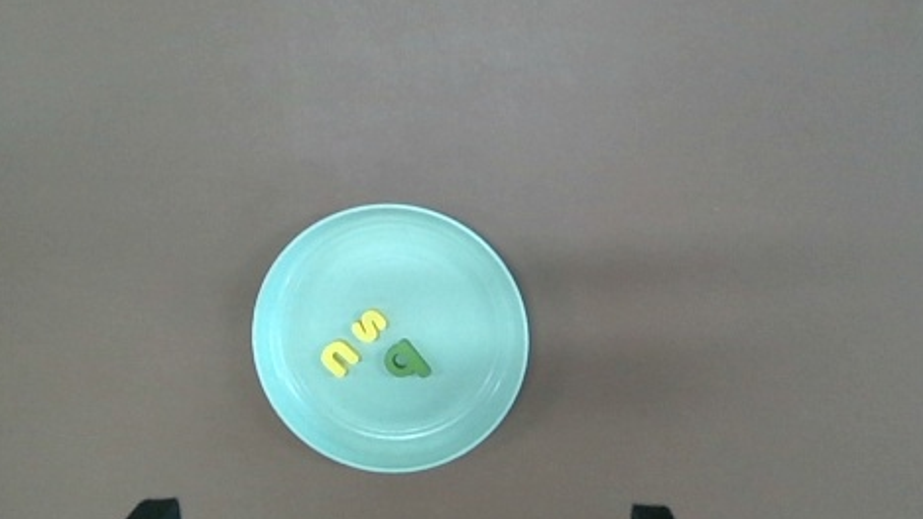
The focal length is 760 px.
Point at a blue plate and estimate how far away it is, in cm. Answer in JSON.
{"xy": [390, 321], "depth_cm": 56.5}
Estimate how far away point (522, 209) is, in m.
0.556
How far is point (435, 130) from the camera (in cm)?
55.0
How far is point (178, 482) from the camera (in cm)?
59.2
